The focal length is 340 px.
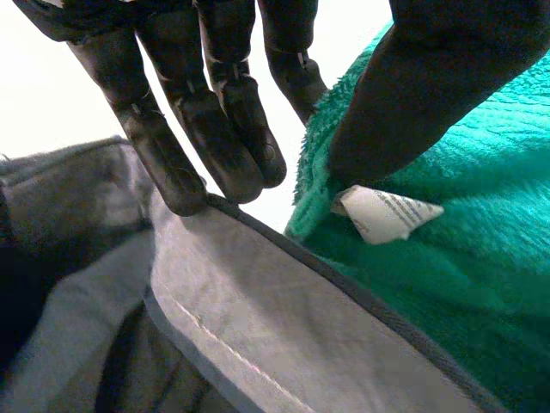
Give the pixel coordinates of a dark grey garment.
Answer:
(259, 327)

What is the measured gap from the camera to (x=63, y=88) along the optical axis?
50.2 cm

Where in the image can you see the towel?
(464, 285)

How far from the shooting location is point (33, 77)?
483 millimetres

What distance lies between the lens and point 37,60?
48.1cm

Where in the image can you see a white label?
(387, 214)

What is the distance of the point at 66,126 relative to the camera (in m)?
0.515

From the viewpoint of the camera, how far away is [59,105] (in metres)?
0.505

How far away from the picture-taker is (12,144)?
1.600 ft

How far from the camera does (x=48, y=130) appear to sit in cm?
50.5
